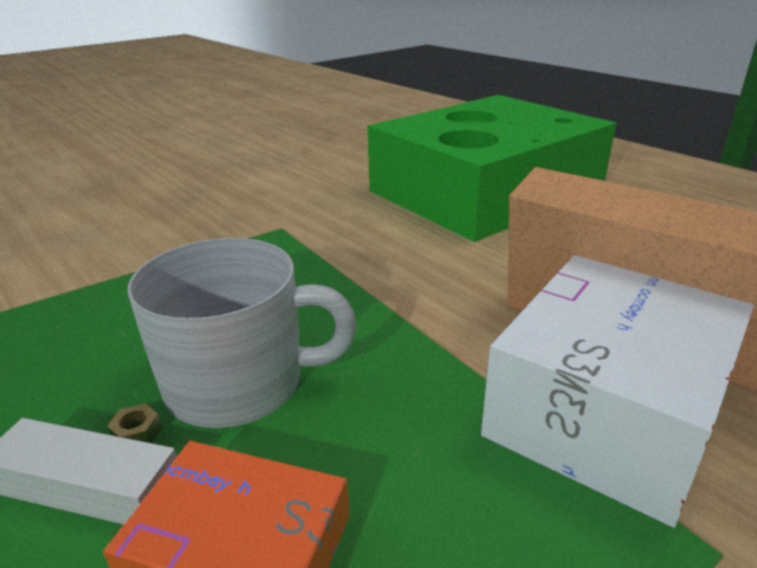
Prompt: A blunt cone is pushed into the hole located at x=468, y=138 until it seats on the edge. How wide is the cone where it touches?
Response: 5 cm

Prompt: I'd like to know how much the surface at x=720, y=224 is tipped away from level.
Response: 11°

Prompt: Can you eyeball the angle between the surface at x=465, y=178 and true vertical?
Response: 0°

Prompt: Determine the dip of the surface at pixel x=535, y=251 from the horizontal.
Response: 79°

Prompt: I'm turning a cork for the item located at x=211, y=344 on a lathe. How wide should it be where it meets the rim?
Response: 7 cm

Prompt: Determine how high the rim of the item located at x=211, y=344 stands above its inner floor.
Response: 6 cm

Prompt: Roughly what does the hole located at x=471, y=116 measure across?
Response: 5 cm

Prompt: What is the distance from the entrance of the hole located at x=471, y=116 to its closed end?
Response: 1 cm

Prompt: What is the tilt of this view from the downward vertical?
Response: 59°

